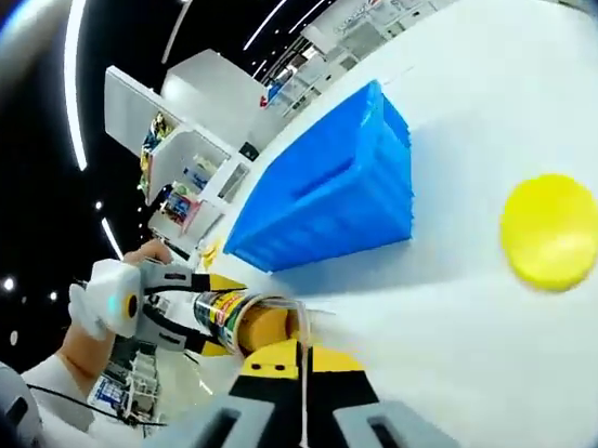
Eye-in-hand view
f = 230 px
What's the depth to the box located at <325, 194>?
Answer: 135 millimeters
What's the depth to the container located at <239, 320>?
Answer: 155 millimeters
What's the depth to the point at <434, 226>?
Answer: 140 millimeters
